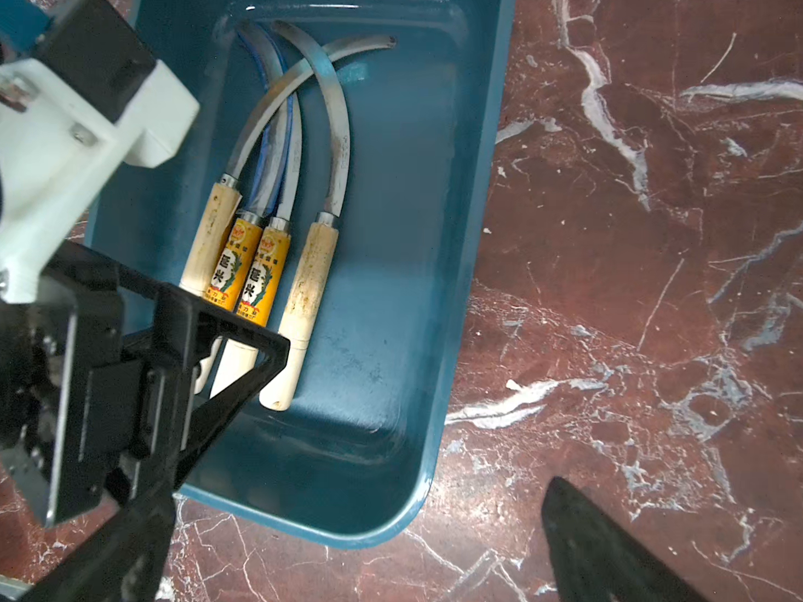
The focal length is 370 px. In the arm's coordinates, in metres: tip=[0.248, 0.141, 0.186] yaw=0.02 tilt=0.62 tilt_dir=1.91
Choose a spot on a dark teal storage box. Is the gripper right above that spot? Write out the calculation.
Dark teal storage box: at (385, 260)
Spot straight below the gripper: (410, 397)
Gap right in the picture ≈ -0.017 m
Gap up in the picture ≈ 0.090 m
Picture right, in the arm's axes = (cos(yaw), sin(yaw)) = (cos(0.02), sin(0.02)) = (1.000, 0.020)
Picture up, in the arm's axes = (-sin(yaw), cos(yaw)) = (-0.020, 1.000)
Move = gap right × picture right + gap up × picture up = -0.017 × (1.000, 0.020) + 0.090 × (-0.020, 1.000) = (-0.019, 0.090) m
Target = tip + move = (0.248, 0.141) + (-0.019, 0.090) = (0.229, 0.231) m
Distance to move = √((-0.019)² + 0.090²) = 0.092 m
Lined up (within 0.02 m)? 0.092 ≥ 0.02, so no
